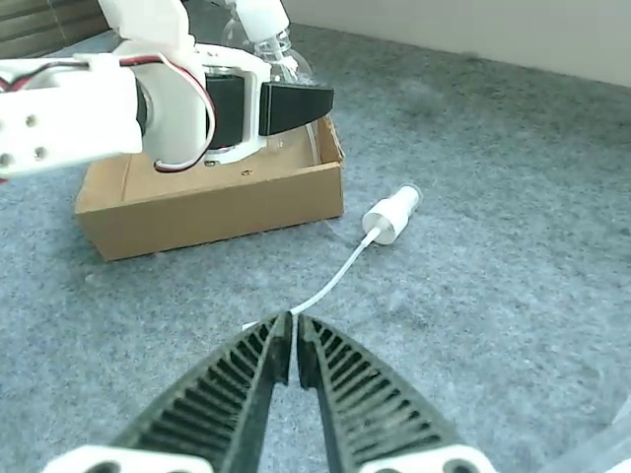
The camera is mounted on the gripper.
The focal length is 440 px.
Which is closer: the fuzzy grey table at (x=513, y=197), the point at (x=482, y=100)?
The nearer one is the fuzzy grey table at (x=513, y=197).
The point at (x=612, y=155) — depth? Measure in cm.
Around 30.9 cm.
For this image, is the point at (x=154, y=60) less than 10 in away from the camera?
yes
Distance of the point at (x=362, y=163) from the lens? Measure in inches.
Depth: 12.9 in.
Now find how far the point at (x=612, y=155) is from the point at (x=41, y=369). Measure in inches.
Around 14.7 in, point to point.
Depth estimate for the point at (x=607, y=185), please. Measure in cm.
Depth: 28.6 cm.
